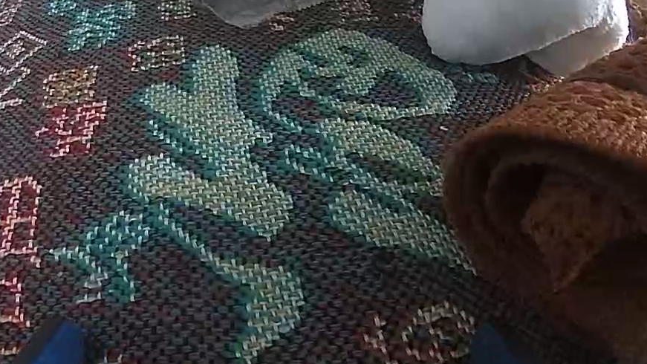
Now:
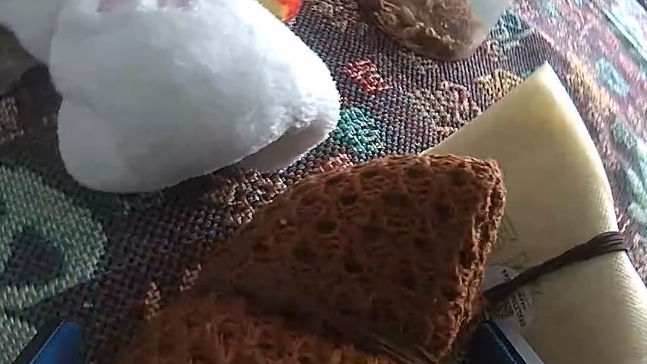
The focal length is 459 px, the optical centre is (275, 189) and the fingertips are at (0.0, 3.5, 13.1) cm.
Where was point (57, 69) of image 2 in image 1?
out of view
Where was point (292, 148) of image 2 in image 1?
[594, 47]
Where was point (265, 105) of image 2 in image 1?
out of view
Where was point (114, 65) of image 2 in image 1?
out of view
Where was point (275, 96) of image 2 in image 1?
out of view
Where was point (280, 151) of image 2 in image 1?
[588, 43]
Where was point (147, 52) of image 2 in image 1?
out of view
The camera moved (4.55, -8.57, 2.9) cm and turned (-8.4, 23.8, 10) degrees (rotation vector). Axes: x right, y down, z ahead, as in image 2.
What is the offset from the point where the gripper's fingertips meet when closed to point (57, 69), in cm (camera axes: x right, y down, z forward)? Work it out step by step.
Match in image 1: out of view, so can't triangulate
Depth by eye ≈ 12.5 cm
Right of the camera ≈ -6.6 cm
Down from the camera ≈ -3.6 cm
From the fingertips = (right, down, depth) - fingertips = (-6.6, -3.6, 12.5) - (0.0, 3.5, 13.1) = (-6.6, -7.1, -0.6) cm
Between the fingers? no
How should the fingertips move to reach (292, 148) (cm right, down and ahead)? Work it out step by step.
Match in image 1: (594, 47)
Lens distortion: too large to triangulate
Depth by eye ≈ 14.8 cm
Right of the camera = (x - centre x) · depth / focal length = (292 - 275) · 14.8 / 459 = 0.5 cm
Down from the camera = (y - centre y) · depth / focal length = (148 - 189) · 14.8 / 459 = -1.3 cm
From the fingertips = (right, down, depth) - fingertips = (0.5, -1.3, 14.8) - (0.0, 3.5, 13.1) = (0.5, -4.8, 1.7) cm
Between the fingers? no
